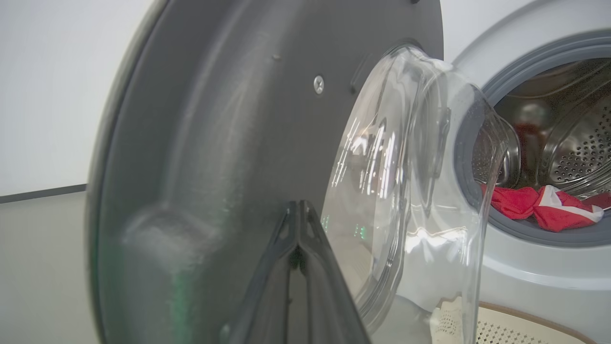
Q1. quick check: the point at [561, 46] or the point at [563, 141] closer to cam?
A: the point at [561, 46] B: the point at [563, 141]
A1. A

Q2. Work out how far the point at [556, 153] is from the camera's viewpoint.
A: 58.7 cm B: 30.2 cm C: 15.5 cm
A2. A

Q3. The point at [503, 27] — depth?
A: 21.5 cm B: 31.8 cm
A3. B

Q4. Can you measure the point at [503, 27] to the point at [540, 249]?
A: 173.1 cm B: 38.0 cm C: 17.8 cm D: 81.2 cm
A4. B

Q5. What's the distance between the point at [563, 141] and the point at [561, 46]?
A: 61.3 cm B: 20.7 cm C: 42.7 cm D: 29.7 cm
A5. C

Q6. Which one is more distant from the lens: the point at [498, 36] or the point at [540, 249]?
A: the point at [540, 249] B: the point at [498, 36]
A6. A

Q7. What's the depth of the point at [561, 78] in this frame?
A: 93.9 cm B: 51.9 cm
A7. B

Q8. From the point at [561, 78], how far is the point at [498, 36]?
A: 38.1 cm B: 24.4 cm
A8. A

